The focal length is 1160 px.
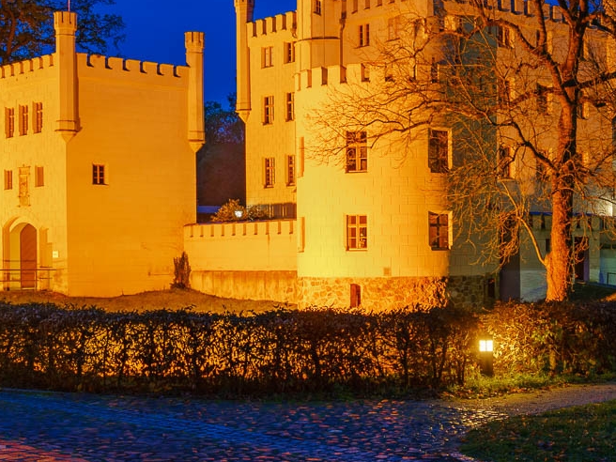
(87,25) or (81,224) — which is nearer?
(81,224)

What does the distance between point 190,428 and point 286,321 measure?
12.3ft

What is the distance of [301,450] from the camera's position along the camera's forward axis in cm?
1237

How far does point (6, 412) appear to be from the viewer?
50.7 feet

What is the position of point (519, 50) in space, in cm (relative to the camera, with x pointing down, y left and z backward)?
(-693, -811, -4407)

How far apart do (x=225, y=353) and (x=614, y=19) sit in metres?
15.5

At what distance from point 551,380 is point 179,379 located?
595 centimetres

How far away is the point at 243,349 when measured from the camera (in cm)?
1721

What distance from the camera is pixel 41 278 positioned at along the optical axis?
4665 centimetres

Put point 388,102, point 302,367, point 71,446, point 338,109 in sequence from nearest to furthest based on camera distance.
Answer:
point 71,446 → point 302,367 → point 388,102 → point 338,109

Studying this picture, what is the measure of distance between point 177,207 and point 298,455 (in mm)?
37741

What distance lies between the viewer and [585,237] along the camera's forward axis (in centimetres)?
3410

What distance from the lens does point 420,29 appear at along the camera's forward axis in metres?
29.4

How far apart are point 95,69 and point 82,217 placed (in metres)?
5.99

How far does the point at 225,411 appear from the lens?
15556mm

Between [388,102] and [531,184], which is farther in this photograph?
[531,184]

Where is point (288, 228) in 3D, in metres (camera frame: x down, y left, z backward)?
(-0.10, 0.71, -43.31)

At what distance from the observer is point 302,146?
3942 cm

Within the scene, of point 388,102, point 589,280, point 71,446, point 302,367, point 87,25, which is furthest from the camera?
point 87,25

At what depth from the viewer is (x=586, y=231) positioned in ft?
134

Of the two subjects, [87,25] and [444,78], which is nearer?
[444,78]

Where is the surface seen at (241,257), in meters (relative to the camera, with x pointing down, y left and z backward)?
(1.03, 2.57, -45.53)

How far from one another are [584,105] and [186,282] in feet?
63.2
